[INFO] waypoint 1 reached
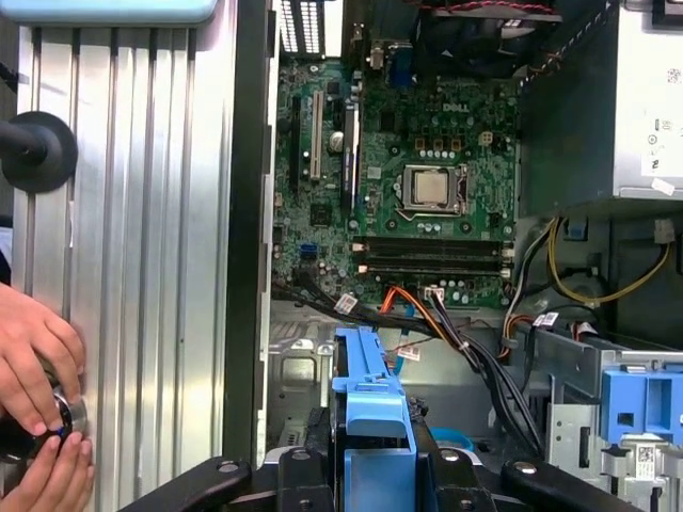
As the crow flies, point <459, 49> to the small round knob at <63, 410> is forty-nine centimetres.
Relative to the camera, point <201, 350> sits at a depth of forty-four centimetres.
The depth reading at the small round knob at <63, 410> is forty-two centimetres.
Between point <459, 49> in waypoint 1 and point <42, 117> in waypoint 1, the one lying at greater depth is point <42, 117> in waypoint 1.
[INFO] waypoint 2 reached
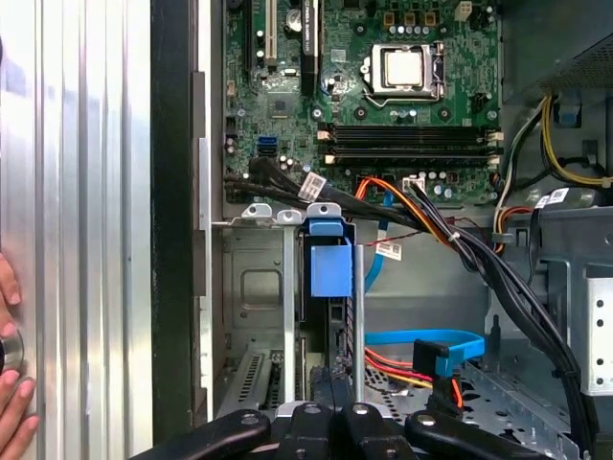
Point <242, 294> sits thirty-five centimetres from the camera.
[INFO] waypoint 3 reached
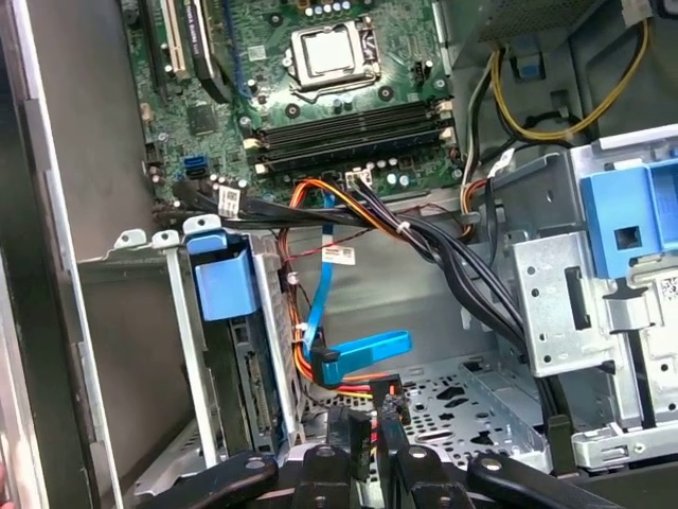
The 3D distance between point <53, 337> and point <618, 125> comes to thirty-seven centimetres.
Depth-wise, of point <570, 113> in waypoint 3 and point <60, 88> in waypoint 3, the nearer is point <60, 88> in waypoint 3.
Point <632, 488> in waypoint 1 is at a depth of twenty-eight centimetres.
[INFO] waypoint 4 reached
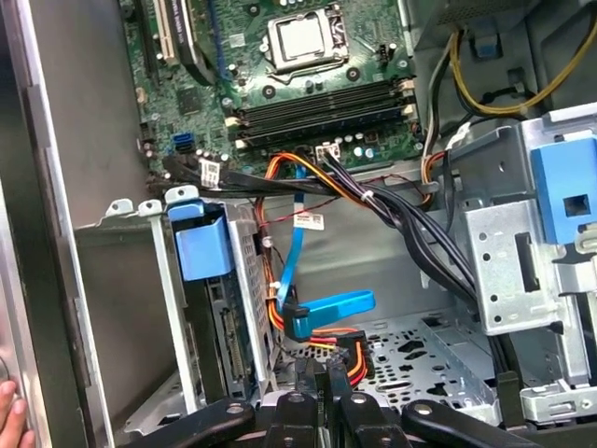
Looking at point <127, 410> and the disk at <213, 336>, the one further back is point <127, 410>.
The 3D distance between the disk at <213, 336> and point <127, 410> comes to nine centimetres.
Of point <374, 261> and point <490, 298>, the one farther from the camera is point <374, 261>.
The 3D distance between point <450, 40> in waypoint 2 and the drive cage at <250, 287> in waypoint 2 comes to twenty-nine centimetres.
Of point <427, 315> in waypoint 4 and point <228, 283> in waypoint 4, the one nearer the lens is point <228, 283> in waypoint 4.
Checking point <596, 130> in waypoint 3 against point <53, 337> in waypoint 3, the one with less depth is point <53, 337> in waypoint 3.
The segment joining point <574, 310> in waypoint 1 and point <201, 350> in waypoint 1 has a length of thirty-eight centimetres.
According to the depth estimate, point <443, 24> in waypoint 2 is thirty-four centimetres from the camera.
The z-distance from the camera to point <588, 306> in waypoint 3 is nineteen centimetres.
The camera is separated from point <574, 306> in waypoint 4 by seventeen centimetres.
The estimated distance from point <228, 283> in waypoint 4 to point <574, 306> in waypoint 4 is seventeen centimetres.
